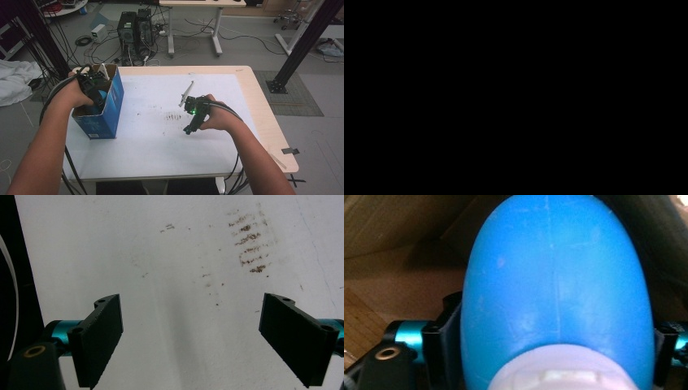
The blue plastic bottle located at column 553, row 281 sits 6.8 centimeters from the camera.
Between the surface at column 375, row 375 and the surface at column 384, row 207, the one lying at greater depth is the surface at column 384, row 207.
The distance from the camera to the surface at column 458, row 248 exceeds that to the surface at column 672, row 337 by 13.1 centimeters.
